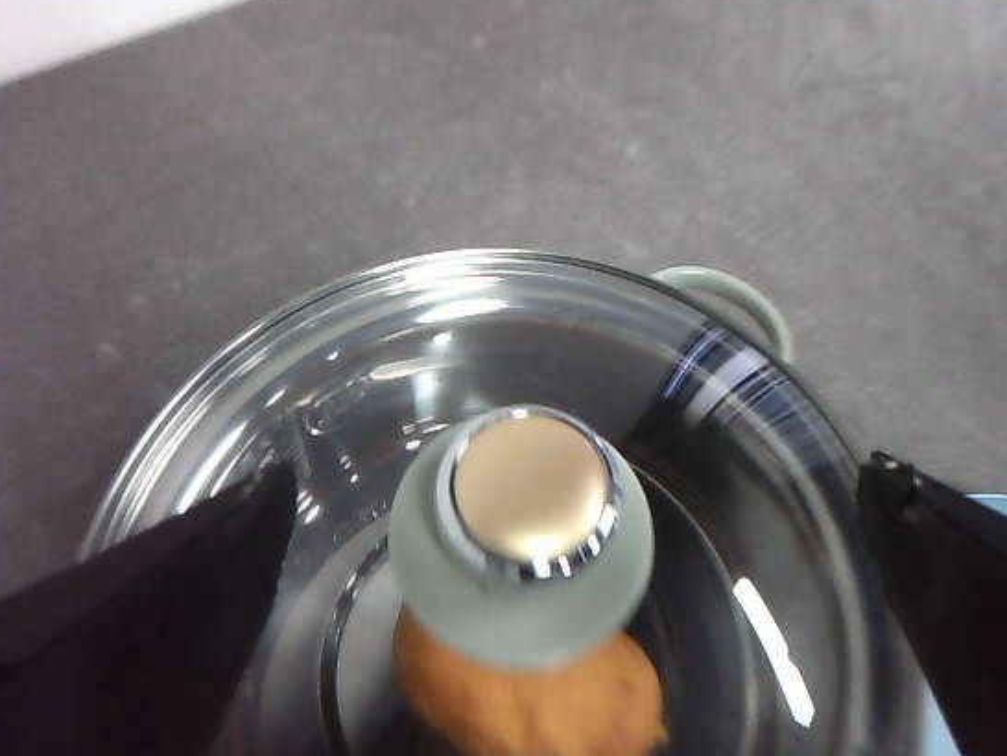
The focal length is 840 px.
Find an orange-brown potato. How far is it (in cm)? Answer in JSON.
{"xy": [594, 705], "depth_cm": 26.2}
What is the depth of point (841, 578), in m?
0.28
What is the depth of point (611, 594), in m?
0.22
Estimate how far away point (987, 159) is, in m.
0.60
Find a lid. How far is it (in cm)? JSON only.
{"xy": [762, 627], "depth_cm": 31.5}
